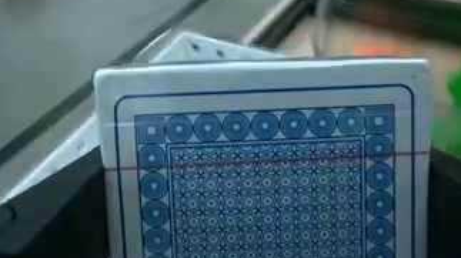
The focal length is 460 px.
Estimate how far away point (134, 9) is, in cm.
252.9
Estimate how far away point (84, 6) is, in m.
2.62
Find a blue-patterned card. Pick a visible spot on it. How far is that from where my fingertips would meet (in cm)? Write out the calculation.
Where the fingertips would meet: at (263, 162), depth ~ 11.0 cm
Blue-patterned card: at (263, 194), depth ~ 8.9 cm
Forward = object depth - fingertip depth = 8.9 - 11.0 = -2.1 cm
Right of the fingertips ~ -0.2 cm
Down from the fingertips ~ 0.3 cm
Straight-line distance = sqrt(forward**2 + right**2 + down**2) = sqrt((-2.1)**2 + (-0.2)**2 + 0.3**2) = 2.1 cm
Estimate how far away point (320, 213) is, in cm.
8.9
